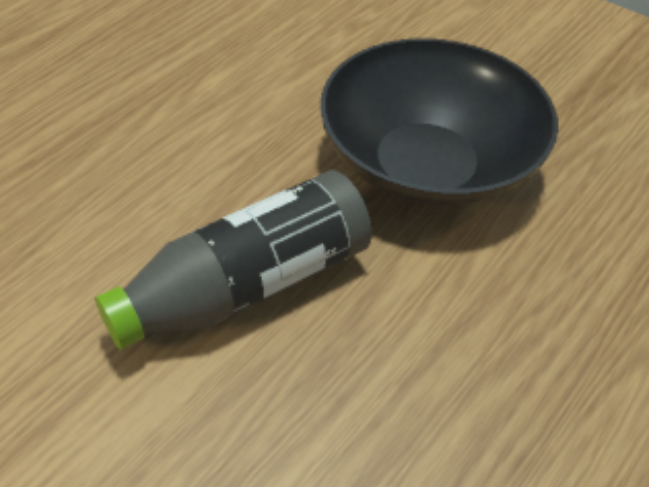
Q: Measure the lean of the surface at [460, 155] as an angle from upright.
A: 90 deg.
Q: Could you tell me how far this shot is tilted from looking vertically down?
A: 41 deg.
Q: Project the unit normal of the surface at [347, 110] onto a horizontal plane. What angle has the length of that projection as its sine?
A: 45 deg.
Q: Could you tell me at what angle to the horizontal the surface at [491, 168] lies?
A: 33 deg.
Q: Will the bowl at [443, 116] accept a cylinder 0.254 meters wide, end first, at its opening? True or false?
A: False.
